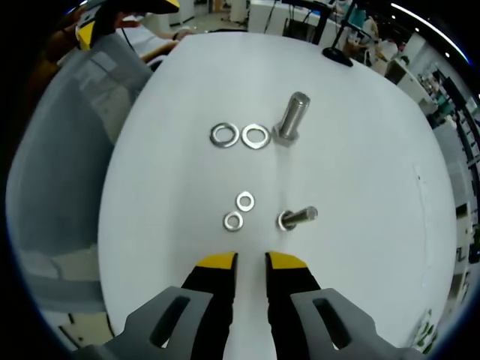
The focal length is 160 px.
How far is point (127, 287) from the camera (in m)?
0.112
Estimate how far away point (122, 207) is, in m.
0.143
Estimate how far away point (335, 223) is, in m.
0.154
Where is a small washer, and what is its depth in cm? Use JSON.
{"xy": [253, 145], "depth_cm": 17.7}
